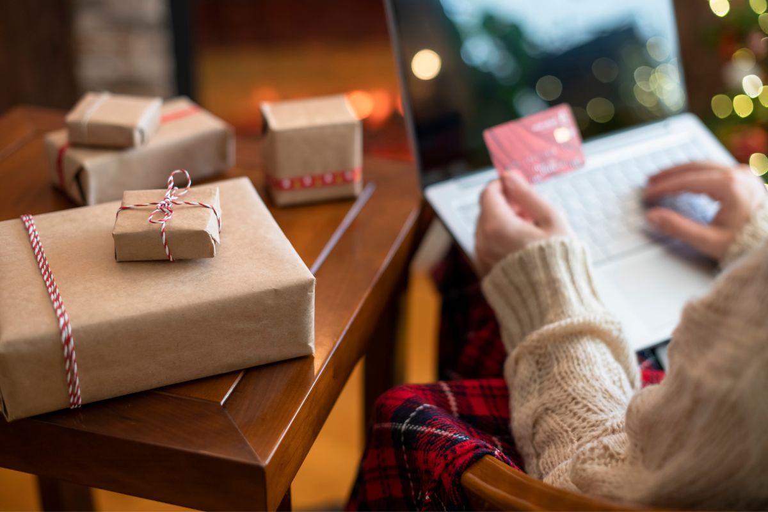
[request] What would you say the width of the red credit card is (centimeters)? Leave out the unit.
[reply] 8.7
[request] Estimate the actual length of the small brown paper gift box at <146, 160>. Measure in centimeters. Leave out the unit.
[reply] 16.7
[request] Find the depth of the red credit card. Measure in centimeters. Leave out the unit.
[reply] 100.3
